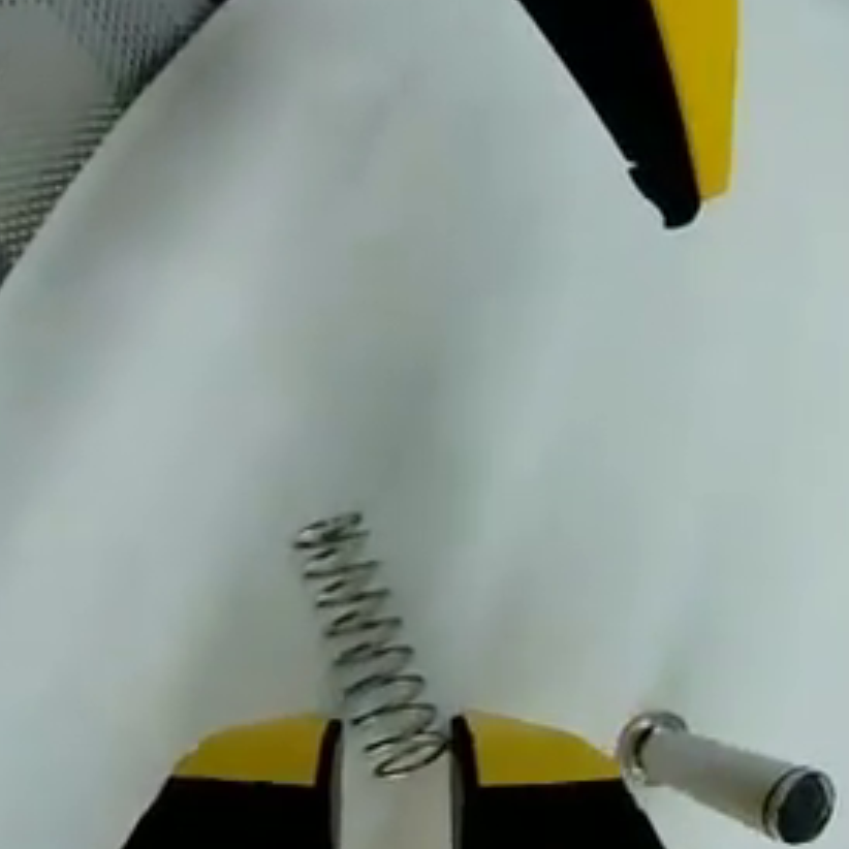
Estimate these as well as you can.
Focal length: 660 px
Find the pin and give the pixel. (723, 785)
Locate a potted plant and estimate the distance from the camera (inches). Not visible
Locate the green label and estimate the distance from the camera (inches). No green label in this image
